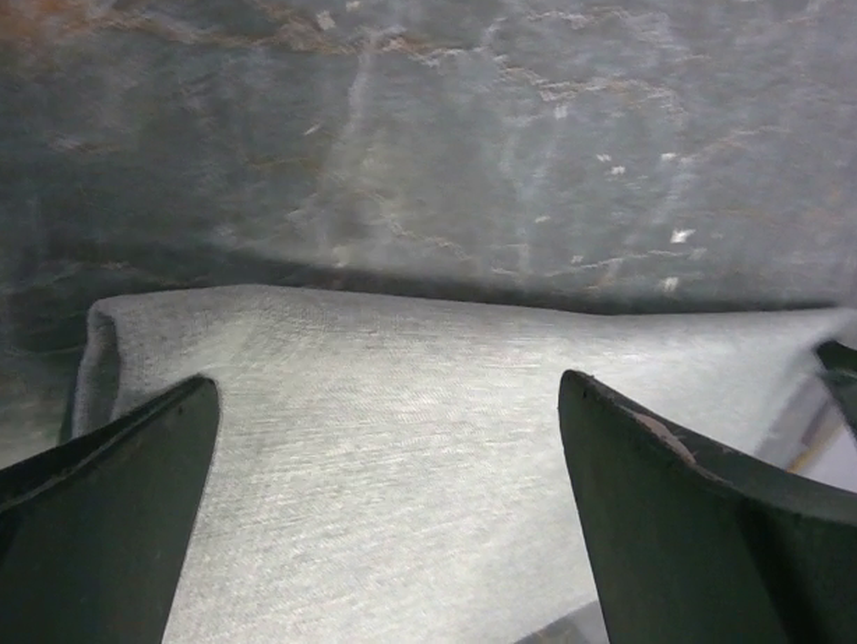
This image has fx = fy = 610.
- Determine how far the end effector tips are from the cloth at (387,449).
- 5.8 centimetres.
